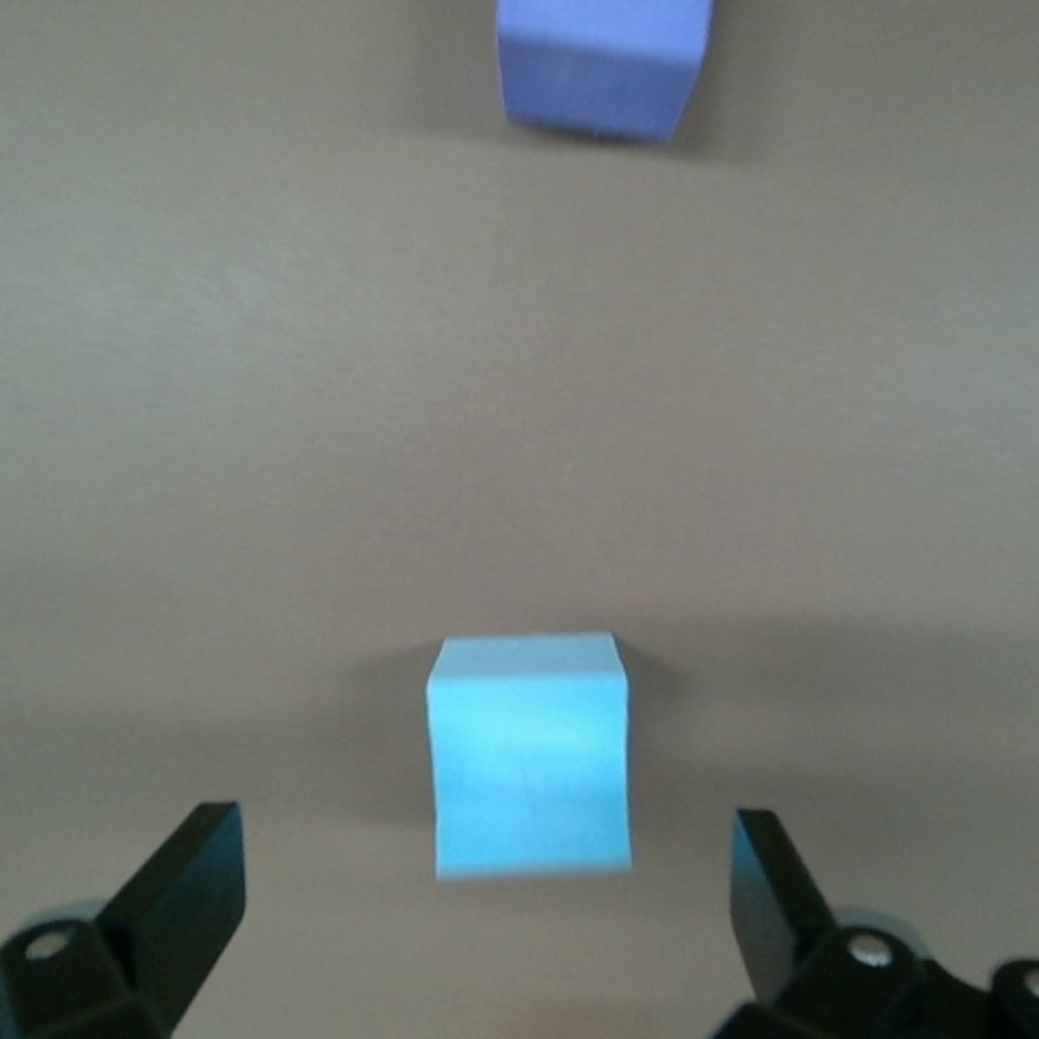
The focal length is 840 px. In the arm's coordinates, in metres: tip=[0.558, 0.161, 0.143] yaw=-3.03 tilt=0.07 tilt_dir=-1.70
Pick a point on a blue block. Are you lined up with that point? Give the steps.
Blue block: at (529, 754)
Where the gripper would land: (507, 708)
Gap right in the image ≈ 0.007 m
Gap up in the image ≈ -0.014 m
Image right, in the arm's axes = (cos(yaw), sin(yaw)) = (cos(-3.03), sin(-3.03)) = (-0.994, -0.111)
Image up, in the arm's axes = (-sin(yaw), cos(yaw)) = (0.111, -0.994)
Move = gap right × image right + gap up × image up = 0.007 × (-0.994, -0.111) + (-0.014) × (0.111, -0.994) = (-0.009, 0.013) m
New position = tip + move = (0.558, 0.161) + (-0.009, 0.013) = (0.549, 0.174) m
Distance to move = √((-0.009)² + 0.013²) = 0.016 m
Lined up (within 0.02 m)? 0.016 < 0.02, so yes
